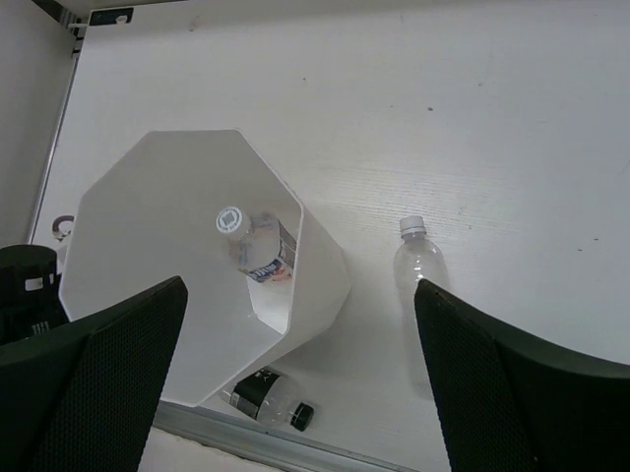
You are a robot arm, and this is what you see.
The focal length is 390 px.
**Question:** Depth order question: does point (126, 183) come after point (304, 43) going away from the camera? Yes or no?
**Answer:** No

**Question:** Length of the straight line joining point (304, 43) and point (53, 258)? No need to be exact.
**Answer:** I'd say 48 cm.

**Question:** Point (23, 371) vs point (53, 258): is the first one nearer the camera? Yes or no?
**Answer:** Yes

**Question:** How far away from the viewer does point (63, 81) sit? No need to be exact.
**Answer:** Roughly 82 cm from the viewpoint.

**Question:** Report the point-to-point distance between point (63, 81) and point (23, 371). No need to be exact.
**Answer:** 97 cm

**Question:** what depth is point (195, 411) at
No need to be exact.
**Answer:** 58 cm or so.

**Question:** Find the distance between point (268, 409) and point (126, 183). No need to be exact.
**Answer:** 32 cm or so.

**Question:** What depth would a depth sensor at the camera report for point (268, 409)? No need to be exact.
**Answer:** It's about 49 cm away.

